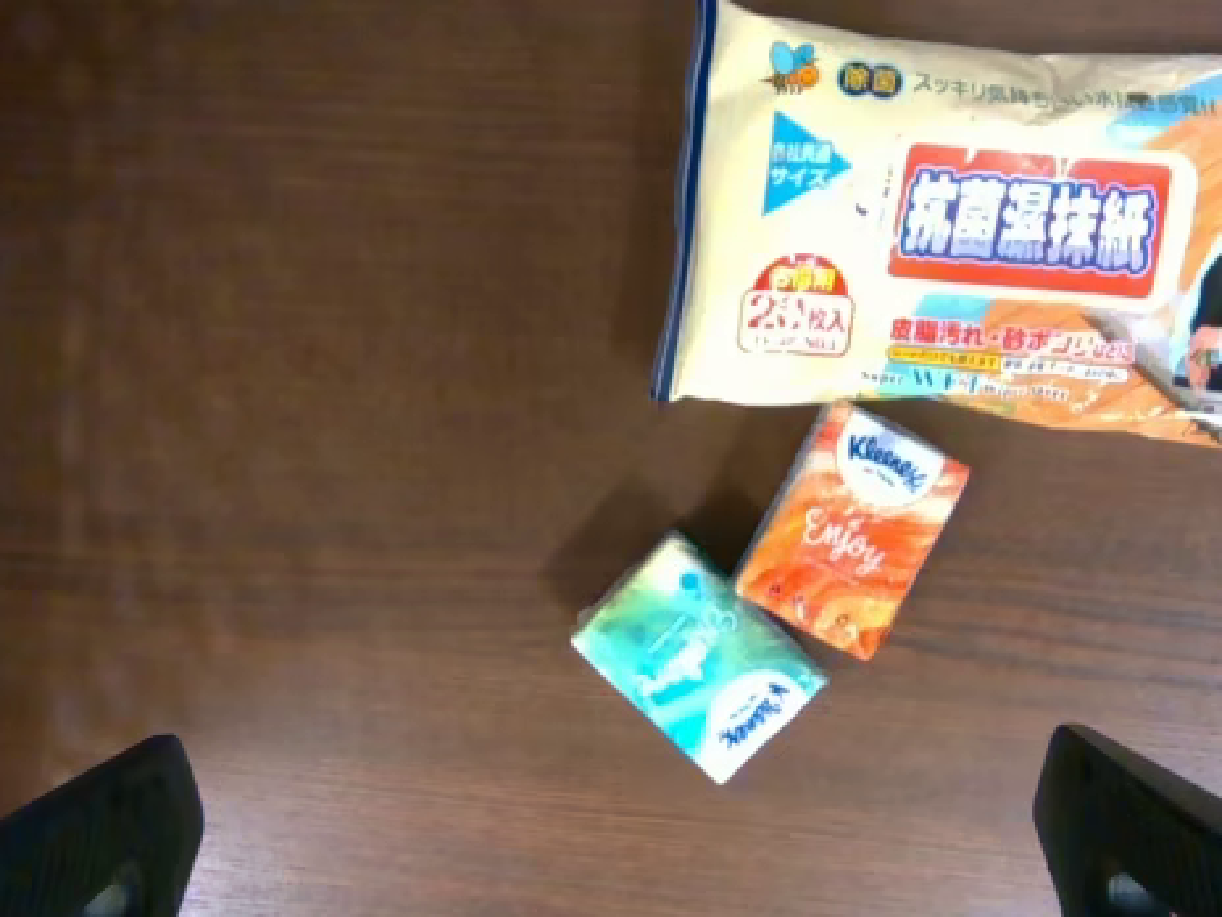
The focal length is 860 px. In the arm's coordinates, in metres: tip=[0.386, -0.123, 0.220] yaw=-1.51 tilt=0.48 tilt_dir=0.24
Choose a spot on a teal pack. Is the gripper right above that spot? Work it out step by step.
Teal pack: at (717, 675)
Going straight down, the gripper lands at: (673, 583)
Offset right in the picture ≈ 0.015 m
Offset up in the picture ≈ -0.031 m
Picture right, in the arm's axes = (cos(yaw), sin(yaw)) = (cos(-1.51), sin(-1.51)) = (0.061, -0.998)
Picture up, in the arm's axes = (-sin(yaw), cos(yaw)) = (0.998, 0.061)
Move = offset right * picture right + offset up * picture up = 0.015 * (0.061, -0.998) + (-0.031) * (0.998, 0.061) = (-0.030, -0.017) m
Goal = tip + move = (0.386, -0.123) + (-0.030, -0.017) = (0.356, -0.140) m
Distance to move = sqrt((-0.030)^2 + (-0.017)^2) = 0.034 m
Lined up (within 0.02 m)? 0.034 >= 0.02, so no
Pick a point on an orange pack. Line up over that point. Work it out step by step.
Orange pack: at (870, 491)
Going straight down, the gripper lands at: (673, 583)
Offset right in the picture ≈ 0.065 m
Offset up in the picture ≈ 0.032 m
Picture right, in the arm's axes = (cos(yaw), sin(yaw)) = (cos(-1.51), sin(-1.51)) = (0.061, -0.998)
Picture up, in the arm's axes = (-sin(yaw), cos(yaw)) = (0.998, 0.061)
Move = offset right * picture right + offset up * picture up = 0.065 * (0.061, -0.998) + 0.032 * (0.998, 0.061) = (0.036, -0.063) m
Goal = tip + move = (0.386, -0.123) + (0.036, -0.063) = (0.422, -0.186) m
Distance to move = sqrt(0.036^2 + (-0.063)^2) = 0.073 m
Lined up before the move (within 0.02 m)? 0.073 >= 0.02, so no
